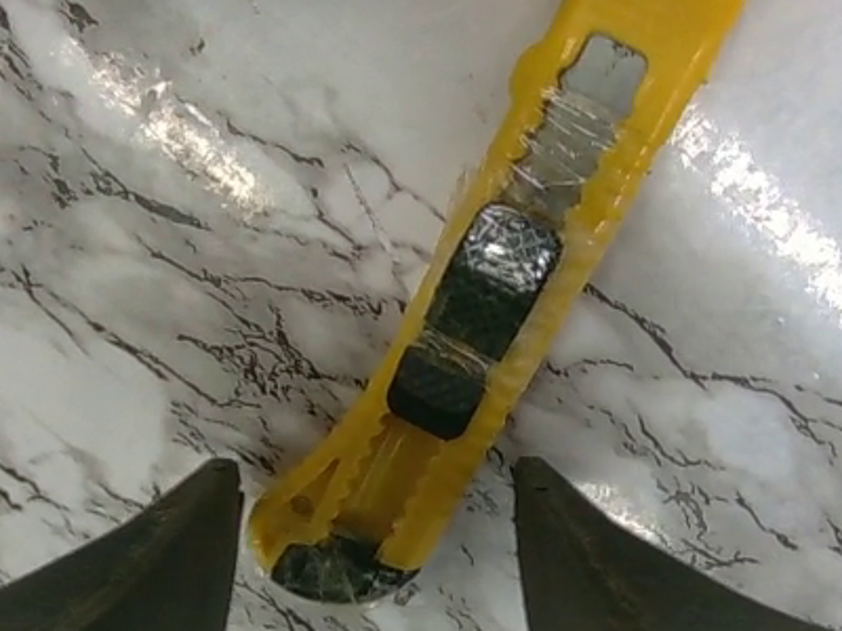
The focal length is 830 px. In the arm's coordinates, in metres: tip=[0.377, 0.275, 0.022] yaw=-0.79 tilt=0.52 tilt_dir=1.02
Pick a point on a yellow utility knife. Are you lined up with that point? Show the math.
Yellow utility knife: pixel (354, 520)
Going straight down, the gripper lands at: (376, 477)
Gap right in the image ≈ -0.004 m
Gap up in the image ≈ -0.005 m
Image right, in the arm's axes = (cos(yaw), sin(yaw)) = (cos(-0.79), sin(-0.79)) = (0.704, -0.710)
Image up, in the arm's axes = (-sin(yaw), cos(yaw)) = (0.710, 0.704)
Move = gap right · image right + gap up · image up = -0.004 · (0.704, -0.710) + (-0.005) · (0.710, 0.704) = (-0.006, -0.001) m
Goal = tip + move = (0.377, 0.275) + (-0.006, -0.001) = (0.371, 0.274) m
Distance to move = √((-0.006)² + (-0.001)²) = 0.006 m
Lined up (within 0.02 m)? 0.006 < 0.02, so yes
